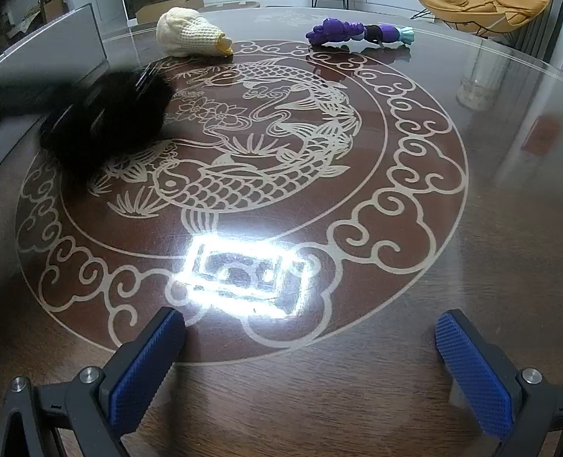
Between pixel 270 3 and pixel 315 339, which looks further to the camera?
pixel 270 3

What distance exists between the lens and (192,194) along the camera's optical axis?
6.41 inches

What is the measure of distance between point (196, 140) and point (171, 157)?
0.021 meters

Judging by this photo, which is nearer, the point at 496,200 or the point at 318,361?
the point at 318,361

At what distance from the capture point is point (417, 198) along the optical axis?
0.493 ft

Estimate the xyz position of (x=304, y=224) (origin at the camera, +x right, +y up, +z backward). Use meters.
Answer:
(0.011, 0.002, -0.146)

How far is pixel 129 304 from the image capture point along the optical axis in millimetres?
127

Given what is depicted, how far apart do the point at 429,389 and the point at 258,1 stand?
9.718 ft

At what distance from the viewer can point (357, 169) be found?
0.540 ft

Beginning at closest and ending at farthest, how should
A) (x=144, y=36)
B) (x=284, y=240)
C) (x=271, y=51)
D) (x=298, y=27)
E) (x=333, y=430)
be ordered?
(x=333, y=430), (x=284, y=240), (x=271, y=51), (x=298, y=27), (x=144, y=36)

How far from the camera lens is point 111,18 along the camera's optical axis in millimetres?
2531

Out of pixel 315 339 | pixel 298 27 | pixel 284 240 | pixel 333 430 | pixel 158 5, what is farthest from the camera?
pixel 158 5

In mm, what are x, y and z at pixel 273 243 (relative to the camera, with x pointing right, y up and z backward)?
(-4, -7, -141)

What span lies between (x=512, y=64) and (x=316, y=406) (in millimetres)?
477

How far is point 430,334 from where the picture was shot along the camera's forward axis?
0.108 metres

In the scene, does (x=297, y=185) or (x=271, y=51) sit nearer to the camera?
(x=297, y=185)

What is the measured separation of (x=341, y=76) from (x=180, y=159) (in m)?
0.155

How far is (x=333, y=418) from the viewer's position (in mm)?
94

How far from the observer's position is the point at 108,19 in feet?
8.371

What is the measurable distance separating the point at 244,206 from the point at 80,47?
36.8 centimetres

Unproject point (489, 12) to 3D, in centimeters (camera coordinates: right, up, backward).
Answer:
(111.4, 120.5, -100.9)

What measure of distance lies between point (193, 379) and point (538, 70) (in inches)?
22.01

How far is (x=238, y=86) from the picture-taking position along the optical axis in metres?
0.232
